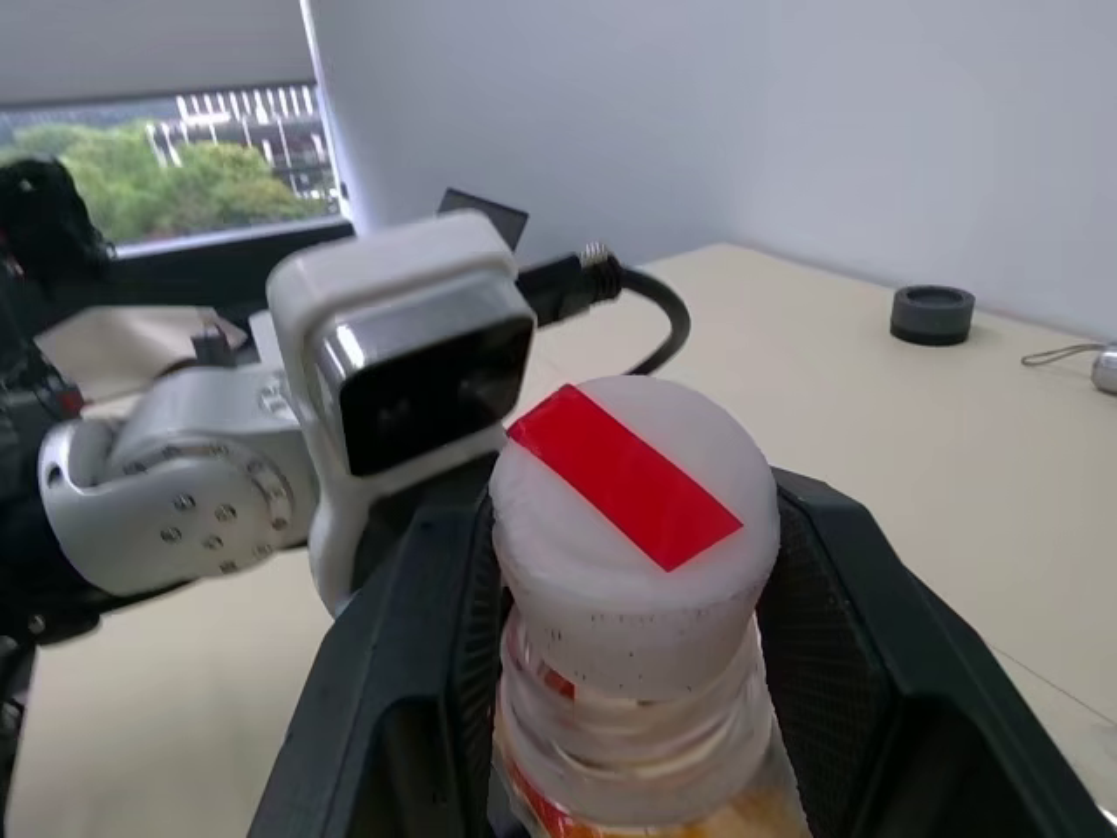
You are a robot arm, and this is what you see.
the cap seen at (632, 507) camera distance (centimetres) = 7.7
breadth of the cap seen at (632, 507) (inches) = 1.3
